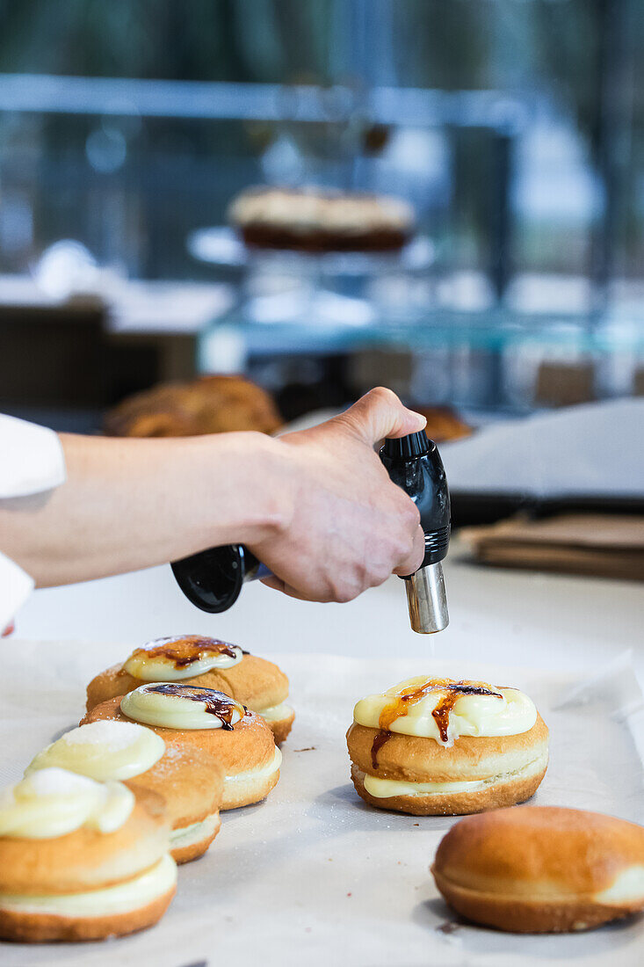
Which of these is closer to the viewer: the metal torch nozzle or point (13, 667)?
The metal torch nozzle is closer to the camera.
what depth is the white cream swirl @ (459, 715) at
The camera is 83.7 cm from the white cream swirl @ (459, 715).
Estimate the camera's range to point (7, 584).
I'd say 68.6 cm.
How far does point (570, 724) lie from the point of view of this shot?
It's roughly 95.0 cm from the lens.
